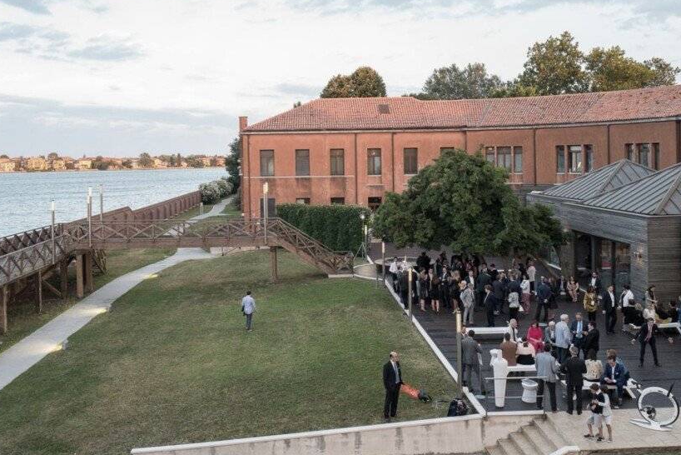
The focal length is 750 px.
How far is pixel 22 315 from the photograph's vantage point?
30.5 m

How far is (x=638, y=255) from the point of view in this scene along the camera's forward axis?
76.6 ft

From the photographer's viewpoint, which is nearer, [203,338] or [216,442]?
[216,442]

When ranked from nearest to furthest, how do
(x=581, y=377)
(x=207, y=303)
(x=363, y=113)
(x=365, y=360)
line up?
(x=581, y=377) → (x=365, y=360) → (x=207, y=303) → (x=363, y=113)

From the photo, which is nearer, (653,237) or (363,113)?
(653,237)

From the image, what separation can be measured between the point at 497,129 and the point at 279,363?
31416 millimetres

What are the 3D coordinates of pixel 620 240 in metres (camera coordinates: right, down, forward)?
(9.21, 0.42, 24.84)

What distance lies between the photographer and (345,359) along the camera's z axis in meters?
20.5

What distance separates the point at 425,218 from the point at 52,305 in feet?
55.3

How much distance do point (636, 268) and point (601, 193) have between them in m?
6.11

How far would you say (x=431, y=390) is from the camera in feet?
57.9

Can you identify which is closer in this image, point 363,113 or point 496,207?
point 496,207

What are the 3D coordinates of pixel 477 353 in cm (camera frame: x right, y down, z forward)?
(308, 284, 1700)

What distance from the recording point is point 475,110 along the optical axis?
50992mm

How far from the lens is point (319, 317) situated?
2605cm

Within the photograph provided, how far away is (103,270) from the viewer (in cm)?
4173

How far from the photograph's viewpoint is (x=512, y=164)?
4813 cm

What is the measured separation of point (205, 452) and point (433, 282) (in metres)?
12.6

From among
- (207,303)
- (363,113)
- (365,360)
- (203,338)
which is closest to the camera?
(365,360)

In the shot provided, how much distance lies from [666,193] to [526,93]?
43.8m

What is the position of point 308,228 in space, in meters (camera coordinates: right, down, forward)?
(-1.88, 0.07, 44.24)

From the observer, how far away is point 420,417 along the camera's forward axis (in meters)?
16.3

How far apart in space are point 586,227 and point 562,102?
22470 millimetres
